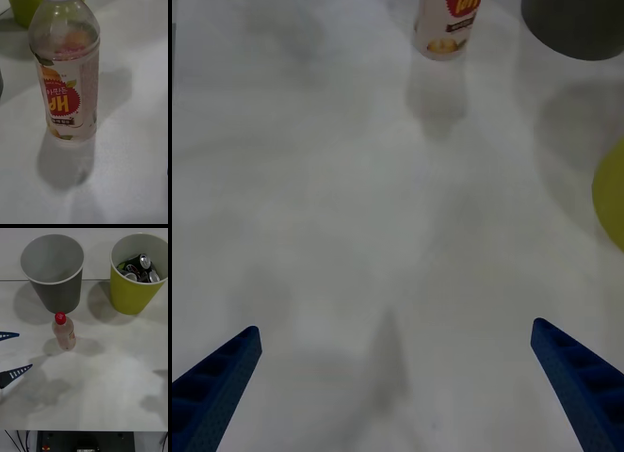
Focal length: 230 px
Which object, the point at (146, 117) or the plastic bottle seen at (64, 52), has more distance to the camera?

point at (146, 117)

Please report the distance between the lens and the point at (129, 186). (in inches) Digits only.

10.8

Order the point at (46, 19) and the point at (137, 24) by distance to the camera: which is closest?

point at (46, 19)

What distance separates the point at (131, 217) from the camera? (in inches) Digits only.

9.9

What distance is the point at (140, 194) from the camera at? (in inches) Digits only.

10.5

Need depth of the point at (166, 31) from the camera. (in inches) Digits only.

18.3

